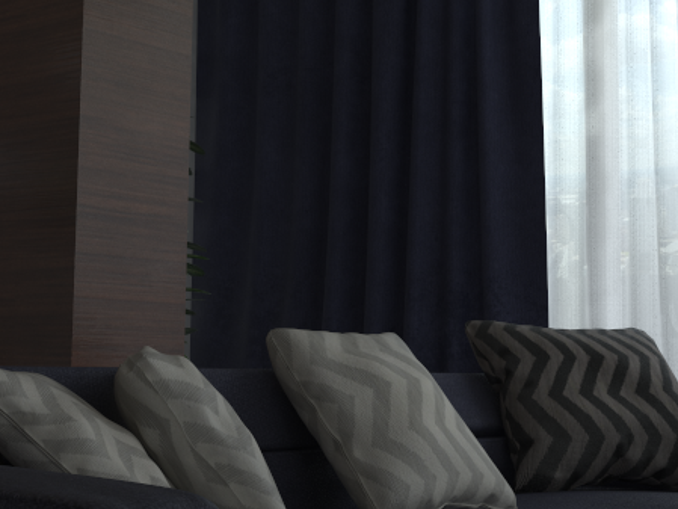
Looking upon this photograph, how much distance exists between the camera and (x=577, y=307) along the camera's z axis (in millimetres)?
4654

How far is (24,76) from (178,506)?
108 inches

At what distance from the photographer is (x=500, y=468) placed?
345 centimetres

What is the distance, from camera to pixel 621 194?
459 centimetres

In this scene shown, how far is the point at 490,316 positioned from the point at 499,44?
3.17ft

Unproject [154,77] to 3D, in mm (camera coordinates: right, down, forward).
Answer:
(-545, -524, 3908)

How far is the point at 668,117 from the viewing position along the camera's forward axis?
446 centimetres

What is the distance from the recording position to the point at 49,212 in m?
3.70

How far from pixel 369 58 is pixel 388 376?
2.59m

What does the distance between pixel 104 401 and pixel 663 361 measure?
1826mm

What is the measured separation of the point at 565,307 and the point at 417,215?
628mm

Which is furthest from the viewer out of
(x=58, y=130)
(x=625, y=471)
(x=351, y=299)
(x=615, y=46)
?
(x=351, y=299)

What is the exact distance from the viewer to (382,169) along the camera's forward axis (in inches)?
196

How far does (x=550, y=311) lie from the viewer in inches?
184

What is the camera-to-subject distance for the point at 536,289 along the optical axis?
15.2 ft

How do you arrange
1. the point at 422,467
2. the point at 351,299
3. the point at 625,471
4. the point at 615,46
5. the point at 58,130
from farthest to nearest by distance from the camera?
the point at 351,299 > the point at 615,46 > the point at 58,130 > the point at 625,471 > the point at 422,467

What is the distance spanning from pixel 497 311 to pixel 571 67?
0.89m

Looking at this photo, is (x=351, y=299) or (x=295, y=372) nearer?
(x=295, y=372)

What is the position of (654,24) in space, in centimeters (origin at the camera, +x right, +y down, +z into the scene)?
(103, -76, 447)

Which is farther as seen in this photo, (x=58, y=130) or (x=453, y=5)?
(x=453, y=5)

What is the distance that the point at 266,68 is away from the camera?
5.36 m

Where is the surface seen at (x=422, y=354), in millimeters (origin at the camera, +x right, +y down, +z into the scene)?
(295, 357, 4861)

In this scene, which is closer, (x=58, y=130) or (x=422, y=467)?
(x=422, y=467)
